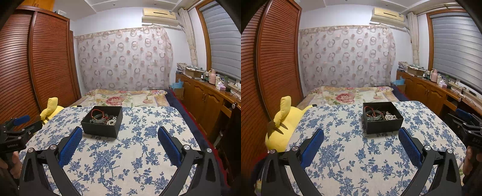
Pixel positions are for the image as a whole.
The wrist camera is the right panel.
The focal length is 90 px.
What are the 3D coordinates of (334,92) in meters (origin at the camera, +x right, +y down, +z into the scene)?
(-0.415, -0.152, 1.368)

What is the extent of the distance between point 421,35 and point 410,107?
7.330 ft

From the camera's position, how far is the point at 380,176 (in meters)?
0.17

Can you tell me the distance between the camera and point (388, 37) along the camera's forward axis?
5.862 feet

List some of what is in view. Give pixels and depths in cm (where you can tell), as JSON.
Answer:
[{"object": "floral cover", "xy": [351, 95], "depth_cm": 127.5}, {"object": "blue floral tablecloth", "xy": [355, 152], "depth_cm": 23.9}, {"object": "grey bangle", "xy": [373, 114]}, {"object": "pearl string", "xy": [390, 117]}, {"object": "open black box", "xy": [384, 126], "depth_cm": 29.4}, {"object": "yellow plush toy", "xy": [284, 125], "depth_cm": 42.2}]

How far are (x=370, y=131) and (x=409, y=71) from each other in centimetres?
195.6

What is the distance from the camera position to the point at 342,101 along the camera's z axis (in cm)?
111.9

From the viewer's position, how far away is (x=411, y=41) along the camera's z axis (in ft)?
6.03

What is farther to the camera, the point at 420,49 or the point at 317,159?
the point at 420,49

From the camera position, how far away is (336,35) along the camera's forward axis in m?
1.63

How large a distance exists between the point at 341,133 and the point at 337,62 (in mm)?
1971

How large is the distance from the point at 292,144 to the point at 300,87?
1188 millimetres

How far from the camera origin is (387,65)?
210.4cm

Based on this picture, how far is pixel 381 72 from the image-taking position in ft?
7.16

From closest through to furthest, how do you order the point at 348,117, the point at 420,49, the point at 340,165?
the point at 340,165
the point at 348,117
the point at 420,49

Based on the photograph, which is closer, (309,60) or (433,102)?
(433,102)

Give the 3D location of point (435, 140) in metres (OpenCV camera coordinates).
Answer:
(0.281, 0.145, 0.243)

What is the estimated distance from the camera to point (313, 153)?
7.5 centimetres
